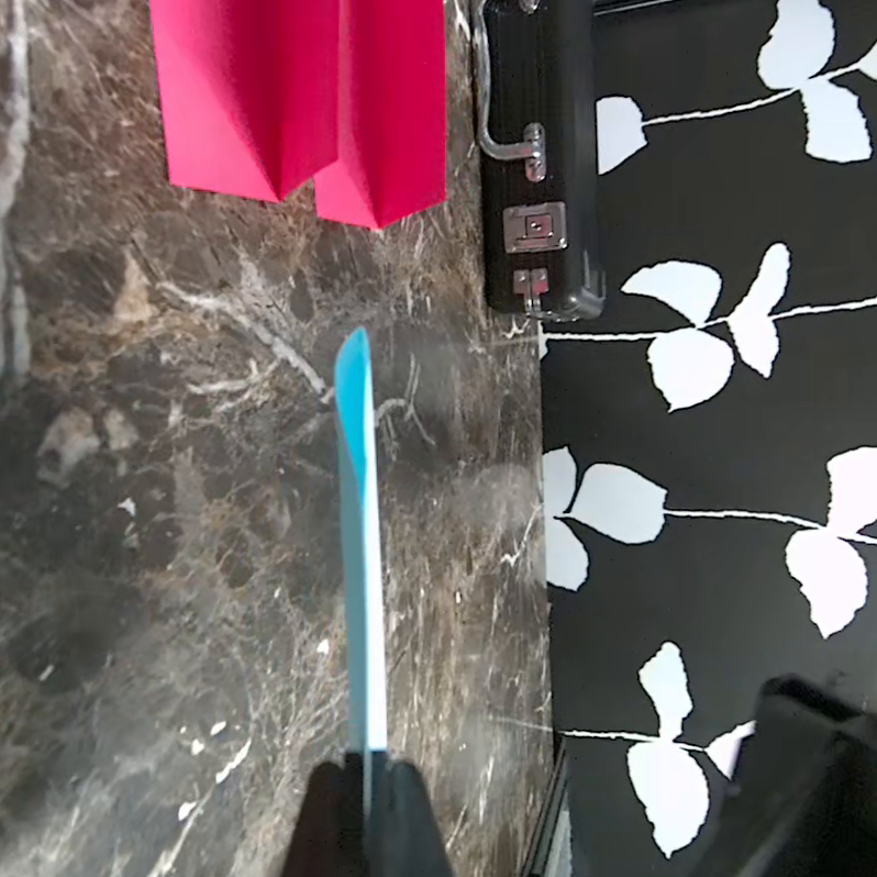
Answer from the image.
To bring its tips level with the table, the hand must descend 7.4 cm.
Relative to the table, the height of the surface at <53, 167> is 0.0 cm.
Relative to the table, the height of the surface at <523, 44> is 3.2 cm.
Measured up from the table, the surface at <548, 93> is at 4.7 cm.
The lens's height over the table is 11.0 cm.
